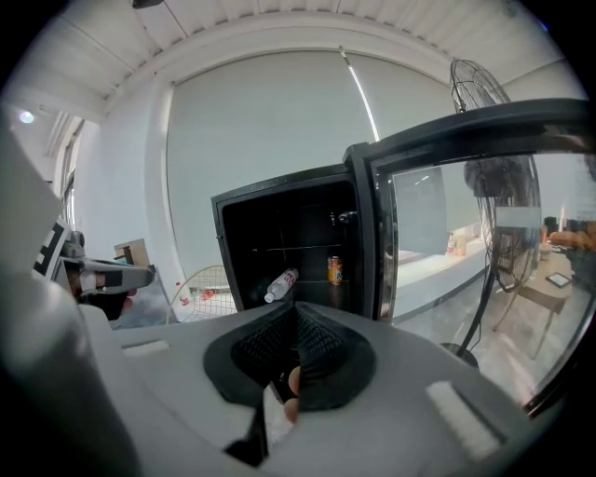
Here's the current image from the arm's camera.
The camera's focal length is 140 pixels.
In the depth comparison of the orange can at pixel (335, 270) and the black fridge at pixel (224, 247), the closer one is the black fridge.
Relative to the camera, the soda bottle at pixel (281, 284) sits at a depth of 50.7 centimetres.
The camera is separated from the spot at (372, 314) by 20.4 centimetres.
